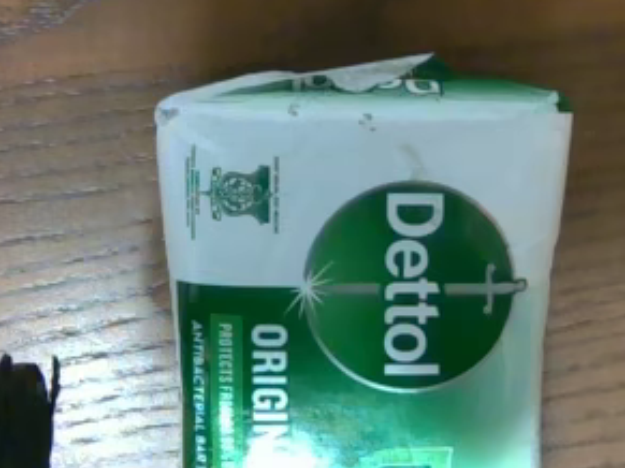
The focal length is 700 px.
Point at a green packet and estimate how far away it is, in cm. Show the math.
Position in the image: (361, 181)
Edges: (175, 308), (546, 308)
Span in pixels = 546 - 175 = 371 px
Actual span ≈ 5.0 cm
Depth = focal length * actual span / span in pixels = 700 * 5.0 / 371 = 9.4 cm
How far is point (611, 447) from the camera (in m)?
0.127
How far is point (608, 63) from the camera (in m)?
0.117
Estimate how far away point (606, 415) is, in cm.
12.6
